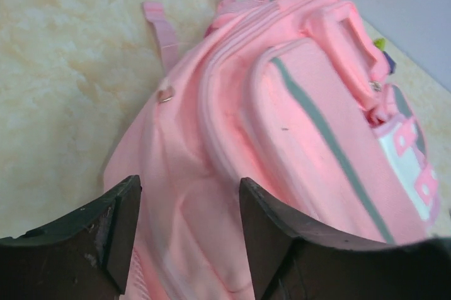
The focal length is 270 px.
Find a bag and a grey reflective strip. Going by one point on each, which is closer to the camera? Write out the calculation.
Bag: at (275, 109), depth ~ 17.6 cm
Grey reflective strip: at (298, 92), depth ~ 19.7 cm
Comparison: 17.6 < 19.7
Closer: bag
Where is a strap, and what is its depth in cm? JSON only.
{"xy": [164, 39], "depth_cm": 32.5}
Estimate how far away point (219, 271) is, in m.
0.157
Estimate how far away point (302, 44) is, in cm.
22.4
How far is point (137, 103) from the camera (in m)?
0.286
